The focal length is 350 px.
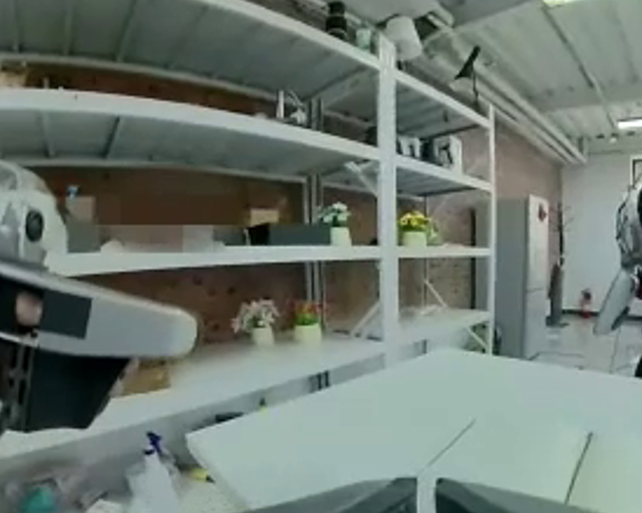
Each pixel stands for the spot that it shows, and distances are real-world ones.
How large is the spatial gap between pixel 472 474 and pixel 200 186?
1.70 meters

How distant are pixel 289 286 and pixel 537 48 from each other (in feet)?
9.81

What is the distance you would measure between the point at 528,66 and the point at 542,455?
152.56 inches

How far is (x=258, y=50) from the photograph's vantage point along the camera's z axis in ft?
4.71

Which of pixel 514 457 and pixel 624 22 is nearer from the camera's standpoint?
pixel 514 457

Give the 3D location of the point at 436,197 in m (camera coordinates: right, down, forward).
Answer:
(0.921, -0.497, 2.790)

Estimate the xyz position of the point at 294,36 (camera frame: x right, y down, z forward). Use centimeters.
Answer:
(-13.2, -83.1, 130.1)

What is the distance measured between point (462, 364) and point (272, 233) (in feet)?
2.53

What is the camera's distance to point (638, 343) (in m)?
2.81

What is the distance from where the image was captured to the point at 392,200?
1.55 m

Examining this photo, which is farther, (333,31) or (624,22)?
(624,22)

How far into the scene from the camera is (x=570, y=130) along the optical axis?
4219 mm

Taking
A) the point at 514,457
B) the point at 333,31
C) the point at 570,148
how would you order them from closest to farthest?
1. the point at 514,457
2. the point at 333,31
3. the point at 570,148

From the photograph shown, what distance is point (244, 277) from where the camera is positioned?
1.84 m

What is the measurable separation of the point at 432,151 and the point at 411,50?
0.54 m

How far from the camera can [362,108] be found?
207.3 cm

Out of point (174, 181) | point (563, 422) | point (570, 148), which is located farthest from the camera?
point (570, 148)

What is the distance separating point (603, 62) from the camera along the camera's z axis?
8.239 feet

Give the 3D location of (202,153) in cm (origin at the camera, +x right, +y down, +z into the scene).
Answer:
(-48.4, -41.8, 147.3)

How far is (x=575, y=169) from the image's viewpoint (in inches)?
180.45

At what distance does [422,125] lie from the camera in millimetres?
2217

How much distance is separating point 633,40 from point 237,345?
370.7 centimetres
